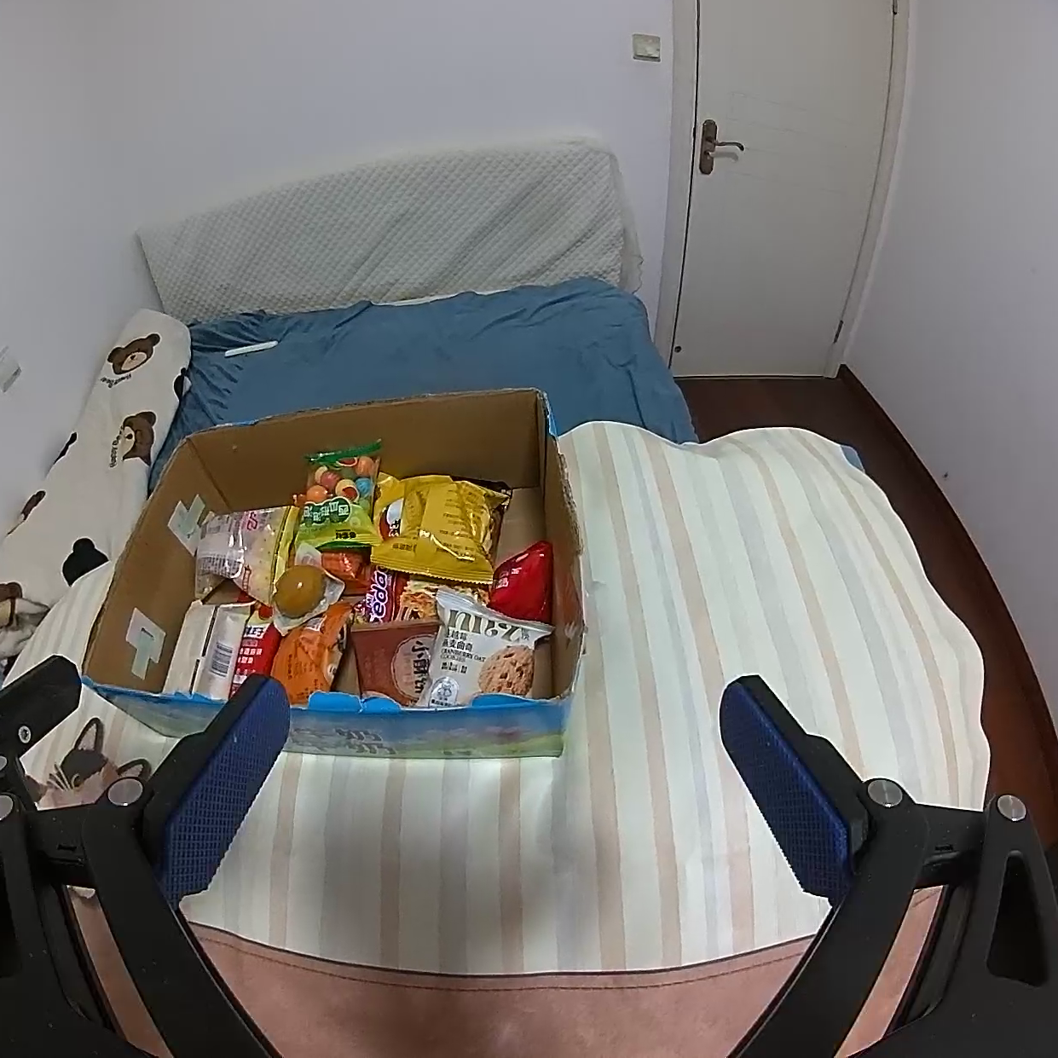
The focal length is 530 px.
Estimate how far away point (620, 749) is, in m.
0.290
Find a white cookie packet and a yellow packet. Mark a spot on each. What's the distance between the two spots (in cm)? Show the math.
White cookie packet: at (485, 651), depth ≈ 30.0 cm
Yellow packet: at (447, 524), depth ≈ 36.4 cm
Gap across the image ≈ 7.8 cm
Depth gap = 36.4 - 30.0 = 6.4 cm
Straight-line distance = √(gap across the image² + depth gap²) = √(7.8² + 6.4²) = 10.1 cm
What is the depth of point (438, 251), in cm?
130.1
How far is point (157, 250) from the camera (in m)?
1.151
